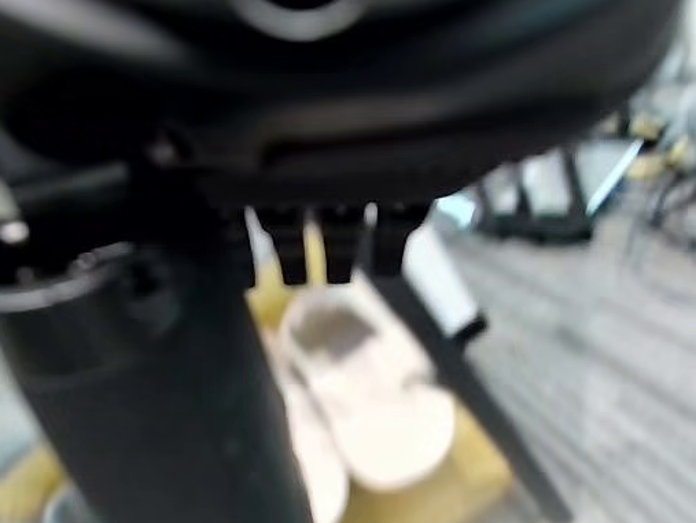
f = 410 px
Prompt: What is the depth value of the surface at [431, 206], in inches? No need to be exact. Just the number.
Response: 5

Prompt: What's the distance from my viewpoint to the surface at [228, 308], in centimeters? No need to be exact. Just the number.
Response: 6

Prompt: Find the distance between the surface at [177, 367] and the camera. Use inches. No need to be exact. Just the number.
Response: 2

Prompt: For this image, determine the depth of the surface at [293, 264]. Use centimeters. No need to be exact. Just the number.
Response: 14

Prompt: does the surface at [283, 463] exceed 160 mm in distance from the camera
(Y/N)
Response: N

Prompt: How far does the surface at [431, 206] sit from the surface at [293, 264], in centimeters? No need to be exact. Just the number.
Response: 5

